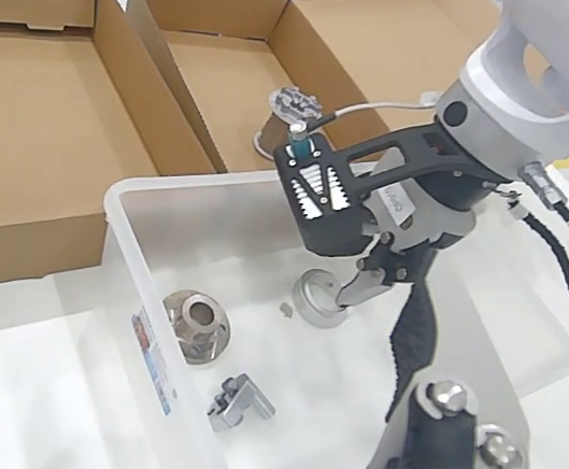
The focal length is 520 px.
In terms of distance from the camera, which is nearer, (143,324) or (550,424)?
(143,324)

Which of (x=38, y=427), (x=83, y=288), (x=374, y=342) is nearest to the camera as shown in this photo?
(x=38, y=427)

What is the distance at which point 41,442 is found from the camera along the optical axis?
28.2 centimetres

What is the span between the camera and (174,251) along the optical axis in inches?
15.54

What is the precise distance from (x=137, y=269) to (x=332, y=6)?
51.2 centimetres

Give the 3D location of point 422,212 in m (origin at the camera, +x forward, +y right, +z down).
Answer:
(0.359, 0.085, -0.014)

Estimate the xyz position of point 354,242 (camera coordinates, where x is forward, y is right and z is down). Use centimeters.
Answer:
(31.9, 3.9, 0.5)

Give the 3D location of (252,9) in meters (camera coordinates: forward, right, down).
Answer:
(0.649, -0.038, -0.281)

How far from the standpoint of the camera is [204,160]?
0.412m

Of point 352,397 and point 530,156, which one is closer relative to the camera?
point 530,156

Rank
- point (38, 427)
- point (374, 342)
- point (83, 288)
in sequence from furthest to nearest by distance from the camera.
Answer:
point (374, 342) > point (83, 288) > point (38, 427)

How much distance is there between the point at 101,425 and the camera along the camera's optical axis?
0.307 meters

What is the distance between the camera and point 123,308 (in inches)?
12.59

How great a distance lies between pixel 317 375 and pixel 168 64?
0.300 meters

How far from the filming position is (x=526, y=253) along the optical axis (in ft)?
2.121

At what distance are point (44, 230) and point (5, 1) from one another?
0.300 m

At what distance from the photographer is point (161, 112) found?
0.446m

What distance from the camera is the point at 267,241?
458 mm

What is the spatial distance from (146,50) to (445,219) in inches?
11.50

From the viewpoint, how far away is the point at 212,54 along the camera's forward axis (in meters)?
0.616

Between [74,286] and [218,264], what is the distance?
0.125 meters

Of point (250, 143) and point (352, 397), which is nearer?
point (352, 397)

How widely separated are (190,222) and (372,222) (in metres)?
0.126
